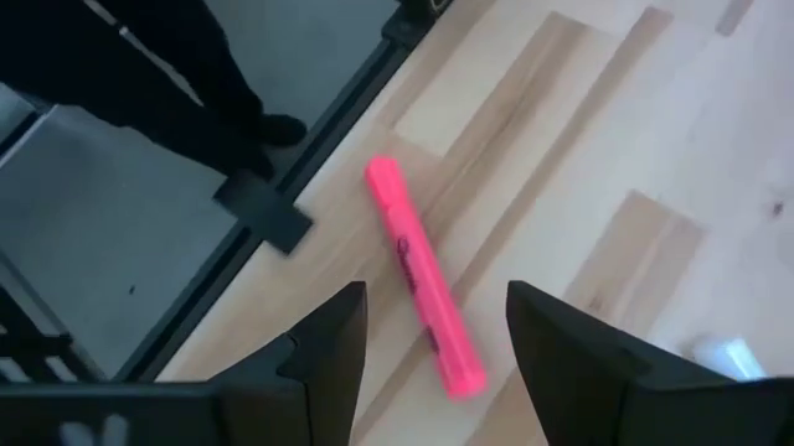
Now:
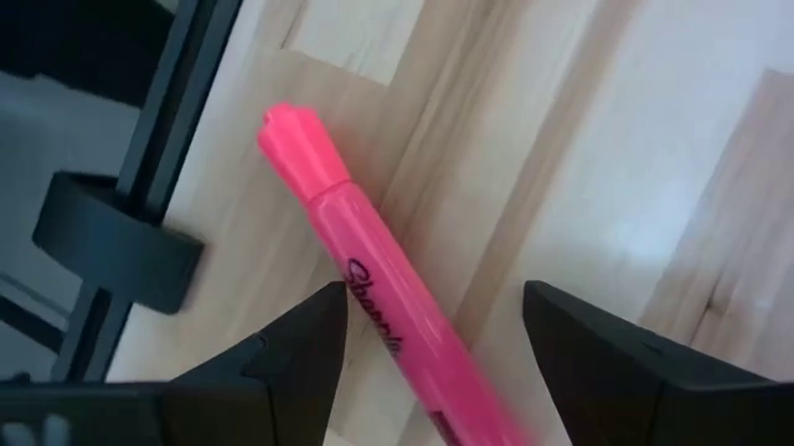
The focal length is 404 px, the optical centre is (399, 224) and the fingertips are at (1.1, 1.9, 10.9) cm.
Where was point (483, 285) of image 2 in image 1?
[473, 271]
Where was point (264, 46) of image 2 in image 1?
[379, 126]
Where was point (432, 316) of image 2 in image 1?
[439, 283]
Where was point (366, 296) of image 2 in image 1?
[405, 258]
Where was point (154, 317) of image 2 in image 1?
[269, 259]
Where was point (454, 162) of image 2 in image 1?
[469, 202]
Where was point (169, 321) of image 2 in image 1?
[278, 262]
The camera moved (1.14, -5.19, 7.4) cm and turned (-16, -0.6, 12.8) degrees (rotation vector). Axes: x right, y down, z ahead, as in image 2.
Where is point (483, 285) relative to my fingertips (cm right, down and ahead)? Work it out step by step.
Match in image 1: (473, 271)
Lens distortion: small
With the camera's turn undone = (473, 271) rotated by (16, 0.6, -12.8) degrees = (474, 140)
Shift in y = 140 − 285 = -145 px
Pixels from centre = 140 − 224 = -84 px
Depth = (focal length × move down − pixels from centre × move ahead) ÷ shift = (404 × (-5.19) − (-84) × 7.4) ÷ (-145) = (-2096.76 − (-621.6)) ÷ (-145) = -1475.16 ÷ (-145) = 10.2 cm
Right of the camera = (x − centre x) × depth ÷ focal length = (483 − 399) × 10.2 ÷ 404 = 2.1 cm
Down from the camera = (y − centre y) × depth ÷ focal length = (285 − 224) × 10.2 ÷ 404 = 1.5 cm
Offset = (right, down, depth) − fingertips = (2.1, 1.5, 10.2) − (1.1, 1.9, 10.9) = (1.0, -0.4, -0.7) cm
Between the fingers? yes
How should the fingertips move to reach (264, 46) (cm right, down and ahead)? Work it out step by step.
Match in image 1: (379, 126)
Lens distortion: small
With the camera's turn undone = (379, 126) rotated by (16, 0.6, -12.8) degrees = (344, 3)
Shift in x = 344 − 264 = 80 px
Pixels from centre = 344 − 399 = -55 px
Depth = (focal length × move right − pixels from centre × move ahead) ÷ shift = (404 × 1.14 − (-55) × 7.4) ÷ 80 = (460.56 − (-407)) ÷ 80 = 867.56 ÷ 80 = 10.8 cm
Right of the camera = (x − centre x) × depth ÷ focal length = (264 − 399) × 10.8 ÷ 404 = -3.6 cm
Down from the camera = (y − centre y) × depth ÷ focal length = (46 − 224) × 10.8 ÷ 404 = -4.8 cm
Offset = (right, down, depth) − fingertips = (-3.6, -4.8, 10.8) − (1.1, 1.9, 10.9) = (-4.7, -6.7, -0.1) cm
Between the fingers? no
